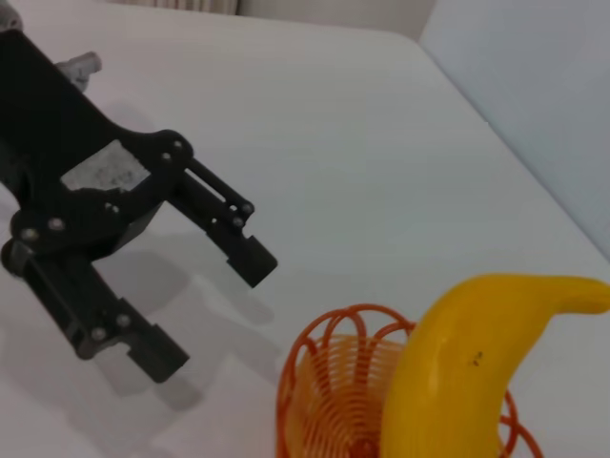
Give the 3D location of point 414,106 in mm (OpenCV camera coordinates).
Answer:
(93, -112, 521)

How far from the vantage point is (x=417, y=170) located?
448 millimetres

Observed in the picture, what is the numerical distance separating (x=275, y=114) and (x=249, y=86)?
0.132ft

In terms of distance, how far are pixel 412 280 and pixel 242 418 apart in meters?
0.144

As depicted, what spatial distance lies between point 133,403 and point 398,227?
20.8 centimetres

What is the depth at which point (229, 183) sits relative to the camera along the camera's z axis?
0.380 metres

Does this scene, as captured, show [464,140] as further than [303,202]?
Yes

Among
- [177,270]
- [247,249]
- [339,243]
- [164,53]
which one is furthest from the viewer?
[164,53]

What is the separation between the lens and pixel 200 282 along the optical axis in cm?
31.5

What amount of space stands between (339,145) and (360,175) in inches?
1.41

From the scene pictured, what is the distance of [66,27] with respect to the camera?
18.40 inches

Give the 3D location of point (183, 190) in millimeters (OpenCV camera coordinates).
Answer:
(-51, -16, 232)

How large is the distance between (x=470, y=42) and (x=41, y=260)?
0.503 m

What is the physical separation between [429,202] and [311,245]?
4.38 inches

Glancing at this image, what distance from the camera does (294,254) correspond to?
0.349 metres

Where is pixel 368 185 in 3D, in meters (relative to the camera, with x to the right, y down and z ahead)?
(0.041, -0.032, 0.418)

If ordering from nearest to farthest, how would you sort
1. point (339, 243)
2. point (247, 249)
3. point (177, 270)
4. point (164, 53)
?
point (247, 249)
point (177, 270)
point (339, 243)
point (164, 53)

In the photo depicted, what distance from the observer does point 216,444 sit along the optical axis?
0.833ft

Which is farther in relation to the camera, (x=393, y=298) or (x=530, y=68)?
(x=530, y=68)

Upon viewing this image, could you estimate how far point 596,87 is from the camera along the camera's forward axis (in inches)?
17.50

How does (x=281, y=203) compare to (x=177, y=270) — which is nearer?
(x=177, y=270)

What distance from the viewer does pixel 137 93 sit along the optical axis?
427mm

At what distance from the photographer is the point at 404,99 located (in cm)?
52.5
